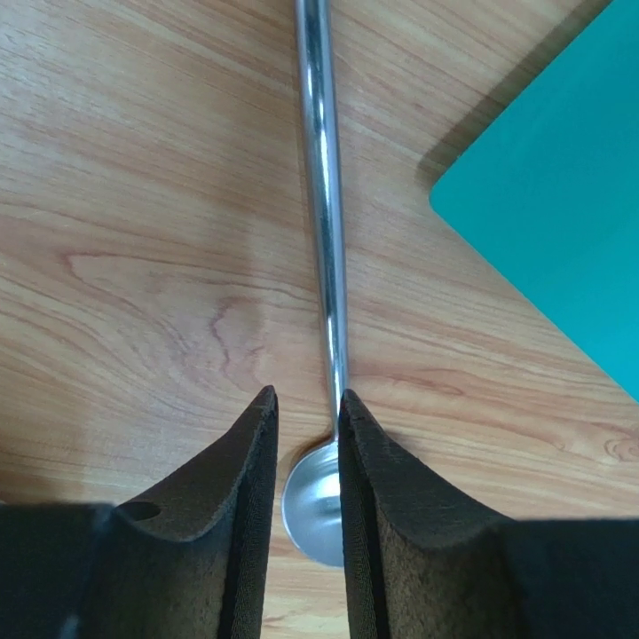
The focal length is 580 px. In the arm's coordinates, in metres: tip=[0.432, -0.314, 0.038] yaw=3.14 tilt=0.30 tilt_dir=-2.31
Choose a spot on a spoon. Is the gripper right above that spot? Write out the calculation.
Spoon: at (323, 253)
Going straight down, the gripper lands at: (292, 343)
Gap right in the image ≈ 0.007 m
Gap up in the image ≈ 0.032 m
Image right, in the arm's axes = (cos(yaw), sin(yaw)) = (cos(3.14), sin(3.14)) = (-1.000, 0.002)
Image up, in the arm's axes = (-sin(yaw), cos(yaw)) = (-0.002, -1.000)
Move = gap right · image right + gap up · image up = 0.007 · (-1.000, 0.002) + 0.032 · (-0.002, -1.000) = (-0.007, -0.032) m
Goal = tip + move = (0.432, -0.314) + (-0.007, -0.032) = (0.425, -0.346) m
Distance to move = √((-0.007)² + (-0.032)²) = 0.033 m
Lined up (within 0.02 m)? 0.033 ≥ 0.02, so no
